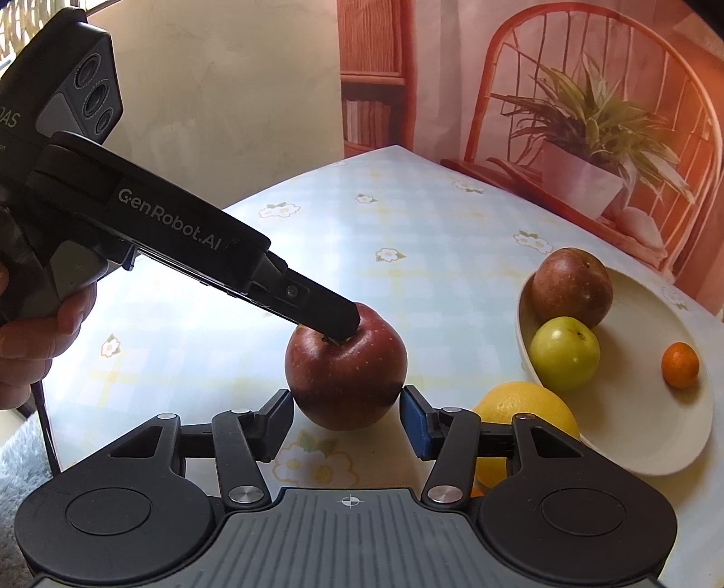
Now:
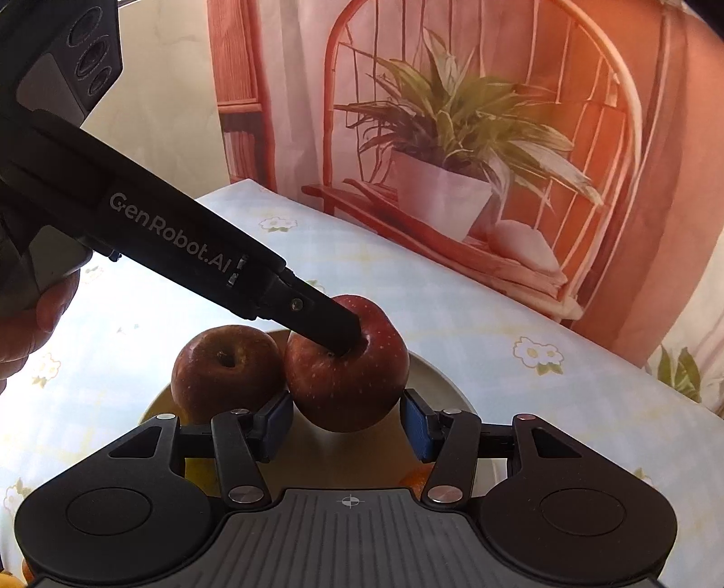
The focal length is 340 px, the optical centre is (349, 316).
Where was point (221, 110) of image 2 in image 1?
[346, 78]
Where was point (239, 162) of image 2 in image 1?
[366, 131]
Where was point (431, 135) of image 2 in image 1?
[580, 135]
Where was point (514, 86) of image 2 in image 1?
[647, 113]
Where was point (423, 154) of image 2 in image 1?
[572, 148]
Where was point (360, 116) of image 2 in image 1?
[517, 107]
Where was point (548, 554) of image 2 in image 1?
on the gripper
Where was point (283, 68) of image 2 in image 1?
[437, 51]
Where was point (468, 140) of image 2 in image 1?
[609, 144]
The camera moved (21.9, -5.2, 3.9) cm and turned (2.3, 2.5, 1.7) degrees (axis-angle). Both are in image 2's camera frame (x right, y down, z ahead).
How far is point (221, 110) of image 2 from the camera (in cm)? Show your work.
In image 1: (346, 78)
Lens distortion: too large to triangulate
Estimated depth ≈ 56.9 cm
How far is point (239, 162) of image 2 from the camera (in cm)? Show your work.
In image 1: (366, 131)
Lens distortion: too large to triangulate
Estimated depth ≈ 61.7 cm
